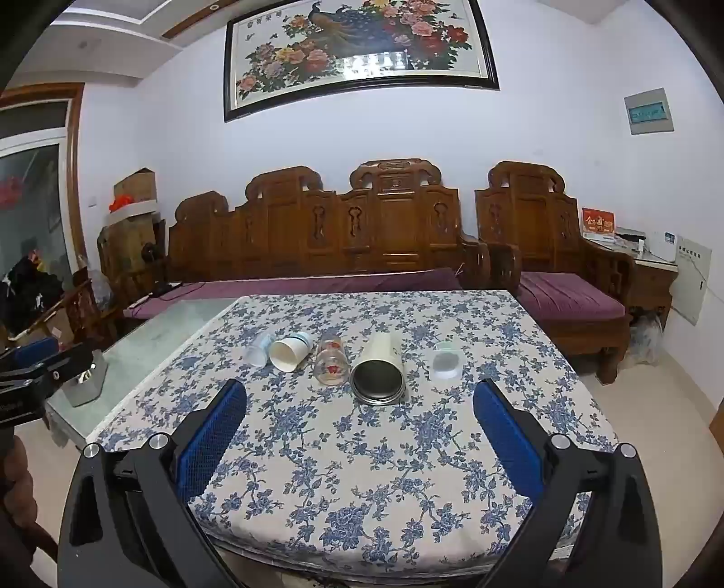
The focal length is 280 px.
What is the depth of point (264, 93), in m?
1.37
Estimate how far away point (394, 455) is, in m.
0.35
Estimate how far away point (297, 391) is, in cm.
50.0
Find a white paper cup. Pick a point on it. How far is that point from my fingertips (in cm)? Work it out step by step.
Where the fingertips would meet: pixel (362, 381), depth: about 12.9 cm
White paper cup: pixel (288, 352), depth: about 54.7 cm
Ahead = object depth - fingertip depth = 54.7 - 12.9 = 41.8 cm
Right of the fingertips: about -14.8 cm
Down from the fingertips: about 6.0 cm
Distance = sqrt(ahead^2 + right^2 + down^2) = sqrt(41.8^2 + (-14.8)^2 + 6.0^2) = 44.7 cm
